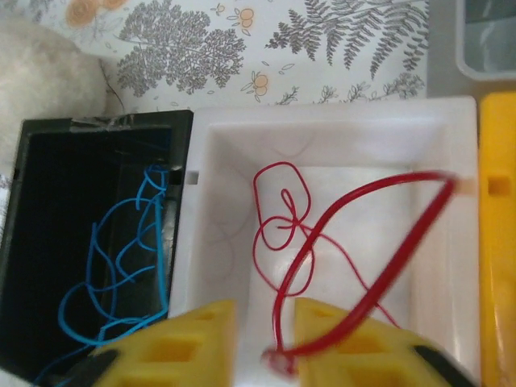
In this image, how far are the gripper's fingertips from the white bin located at x=339, y=120?
A) 0.056 m
B) 0.083 m
Answer: B) 0.083 m
The gripper needs to line up with the black bin located at x=48, y=201; what side-to-side move does that take?
A) left by 0.137 m
B) right by 0.137 m
Answer: A) left by 0.137 m
What is the projected distance from the fingertips to the black bin located at x=48, y=201 along the approach direction?
A) 0.059 m
B) 0.111 m
Answer: B) 0.111 m
